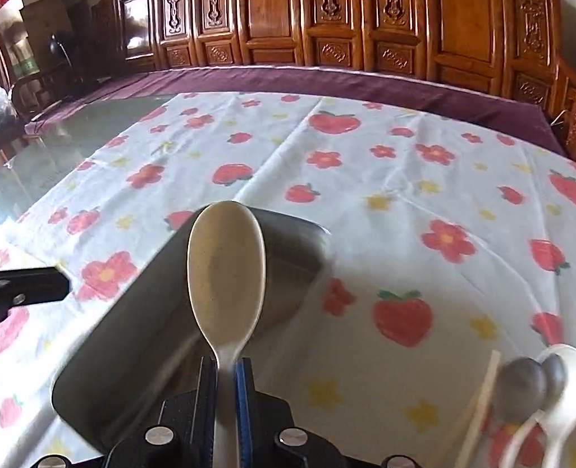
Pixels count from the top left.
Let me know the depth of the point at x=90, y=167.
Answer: about 50.2 centimetres
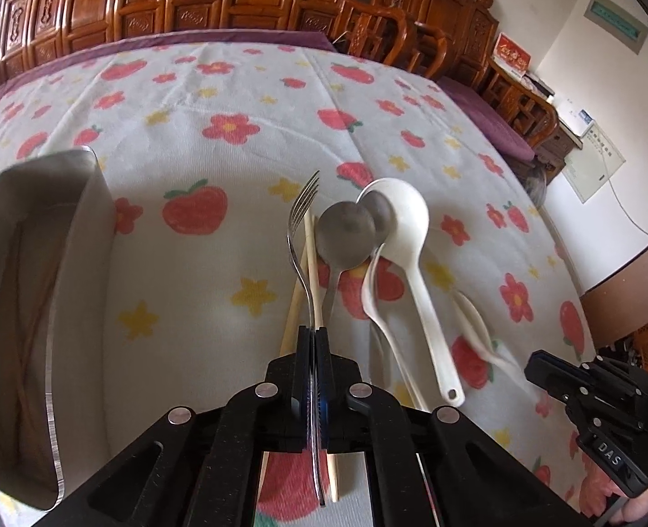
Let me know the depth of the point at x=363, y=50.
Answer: about 67.1 centimetres
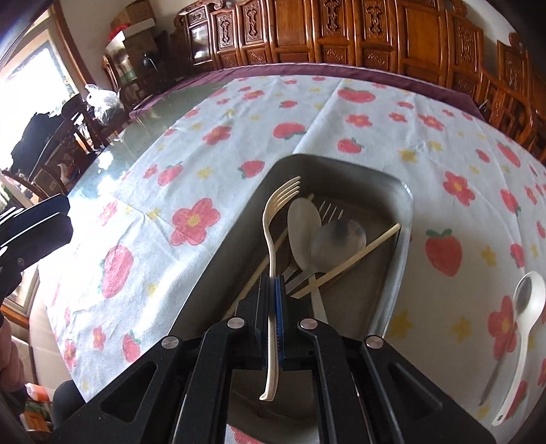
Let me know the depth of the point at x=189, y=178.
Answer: about 28.5 centimetres
